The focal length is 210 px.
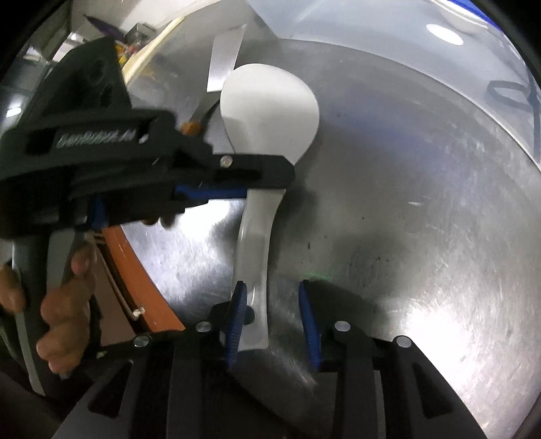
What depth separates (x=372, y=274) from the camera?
0.108 metres

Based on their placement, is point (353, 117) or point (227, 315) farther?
point (353, 117)

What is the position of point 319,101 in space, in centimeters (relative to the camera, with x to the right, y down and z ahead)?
(3.7, -10.0, 12.9)

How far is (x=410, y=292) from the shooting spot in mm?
96

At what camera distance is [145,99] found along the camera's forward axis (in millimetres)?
269

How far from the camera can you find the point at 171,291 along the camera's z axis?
0.580ft

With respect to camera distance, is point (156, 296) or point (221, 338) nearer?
point (221, 338)

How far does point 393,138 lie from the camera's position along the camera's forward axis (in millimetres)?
104

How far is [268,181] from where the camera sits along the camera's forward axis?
4.19 inches

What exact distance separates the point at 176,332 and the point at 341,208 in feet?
0.355

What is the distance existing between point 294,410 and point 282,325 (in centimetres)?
7.7

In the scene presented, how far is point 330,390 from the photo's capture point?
109 mm

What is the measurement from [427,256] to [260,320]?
0.110 meters

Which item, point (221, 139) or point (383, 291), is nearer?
point (383, 291)

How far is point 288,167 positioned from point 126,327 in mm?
1966

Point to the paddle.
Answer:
(270, 101)

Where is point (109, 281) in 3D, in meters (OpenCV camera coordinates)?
(-1.618, 0.467, 1.606)

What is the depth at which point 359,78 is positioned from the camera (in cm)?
11.4
